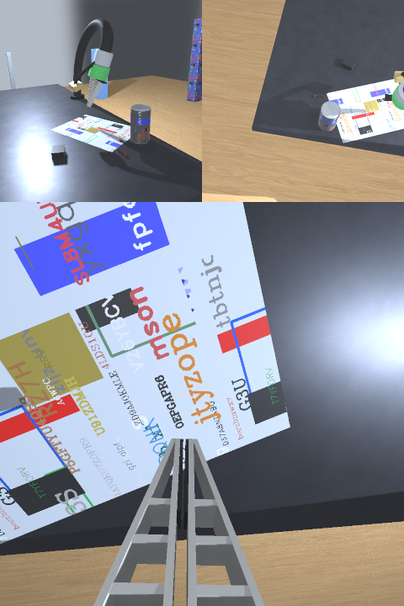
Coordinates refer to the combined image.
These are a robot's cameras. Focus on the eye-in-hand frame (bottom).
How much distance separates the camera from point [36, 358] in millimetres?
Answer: 138 mm
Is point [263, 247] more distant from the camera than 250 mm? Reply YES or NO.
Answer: NO
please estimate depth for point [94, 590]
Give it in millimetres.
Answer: 1300 mm
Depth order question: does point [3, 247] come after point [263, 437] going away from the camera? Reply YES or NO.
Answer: NO
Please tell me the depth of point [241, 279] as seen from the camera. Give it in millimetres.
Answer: 149 mm
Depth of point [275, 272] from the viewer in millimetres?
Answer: 152 mm
